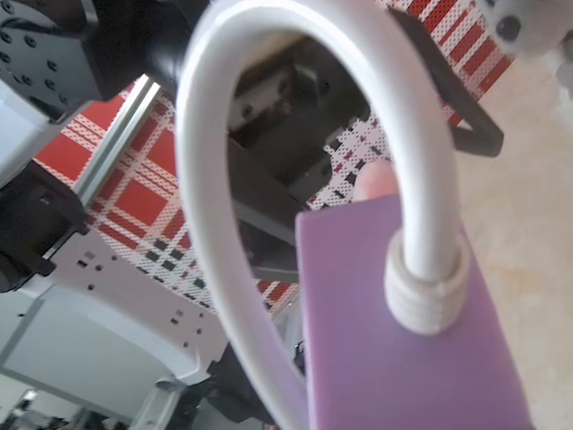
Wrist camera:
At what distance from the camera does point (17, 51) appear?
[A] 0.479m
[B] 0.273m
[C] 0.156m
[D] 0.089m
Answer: B
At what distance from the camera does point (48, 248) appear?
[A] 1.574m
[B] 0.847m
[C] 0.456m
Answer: C
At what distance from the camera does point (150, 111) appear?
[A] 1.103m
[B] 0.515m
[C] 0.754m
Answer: C
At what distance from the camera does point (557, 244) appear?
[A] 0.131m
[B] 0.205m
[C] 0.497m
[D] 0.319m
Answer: D
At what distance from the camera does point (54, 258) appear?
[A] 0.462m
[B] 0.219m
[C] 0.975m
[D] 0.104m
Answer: A
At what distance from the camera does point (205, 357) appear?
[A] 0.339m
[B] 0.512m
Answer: B
